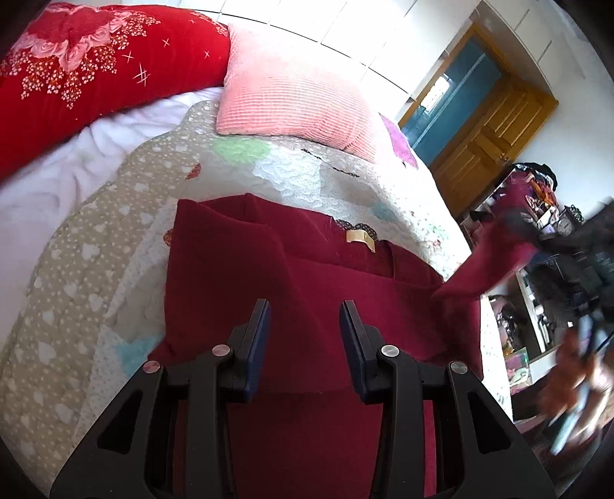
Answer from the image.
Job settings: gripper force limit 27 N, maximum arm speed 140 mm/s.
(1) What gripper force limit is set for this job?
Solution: 27 N
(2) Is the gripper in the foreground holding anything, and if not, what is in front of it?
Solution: Nothing held; a maroon garment is in front
(3) In the actual world, the spot at <417, 124> is how far from the maroon sweater near <238, 269>? Report lengths in centimetres. A rough figure will do.
Solution: Around 325 cm.
(4) Distance, the spot at <346, 152> to the pink pillow near <292, 104>? Report lengths in centimetres. A rough figure will do.
Solution: ~19 cm
(5) how far away is the spot at <160, 296> from the camera in this shot
Report lengths in centimetres. A rough figure will do.
Solution: Somewhere near 16 cm.
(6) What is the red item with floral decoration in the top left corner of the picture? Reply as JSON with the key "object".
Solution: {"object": "pillow"}
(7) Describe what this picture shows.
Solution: A maroon long-sleeved garment lies on a patterned bed with a red pillow and a pink pillow behind it, while a black gripper reaches in from below and a blurred hand and another gripper appear at the right.
